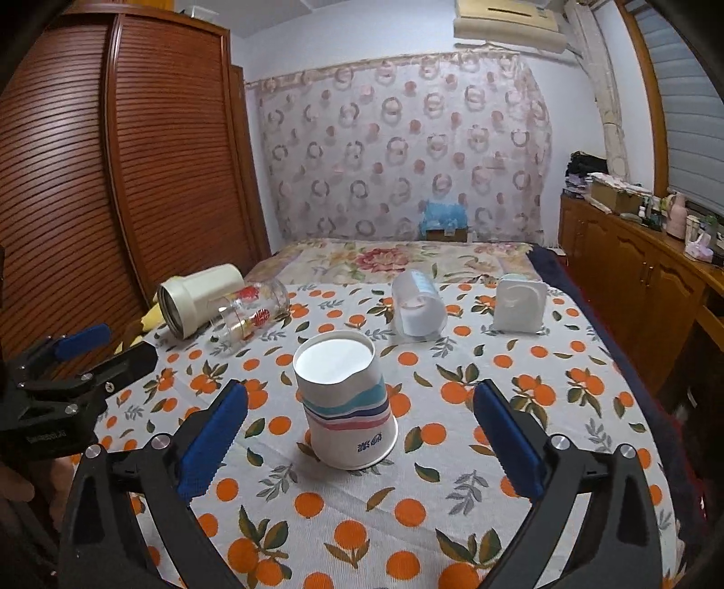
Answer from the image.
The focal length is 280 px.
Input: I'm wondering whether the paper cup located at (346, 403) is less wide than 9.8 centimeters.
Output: yes
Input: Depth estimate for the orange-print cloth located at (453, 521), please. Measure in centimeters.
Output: I'd estimate 13.4 centimeters.
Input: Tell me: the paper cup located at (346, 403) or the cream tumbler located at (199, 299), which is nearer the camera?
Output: The closer one is the paper cup.
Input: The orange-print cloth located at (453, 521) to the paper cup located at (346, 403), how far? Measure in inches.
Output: Approximately 4.3 inches.
